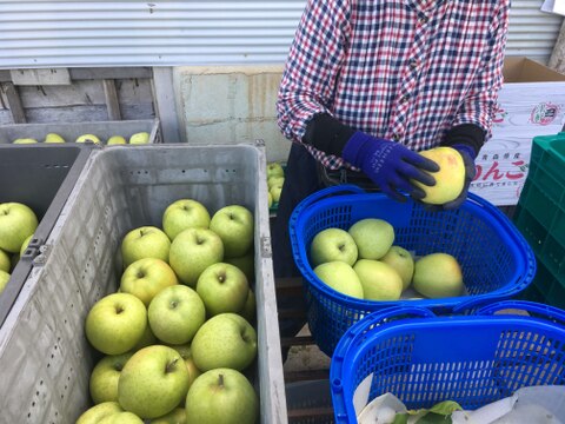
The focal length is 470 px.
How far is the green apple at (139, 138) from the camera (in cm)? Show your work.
Edges: (129, 138), (149, 138)
Actual size ≈ 7.6 cm
Size in pixels = 149 - 129 = 20 px
Distance from the camera = focal length × actual size / size in pixels = 470 × 7.6 / 20 = 178.6 cm
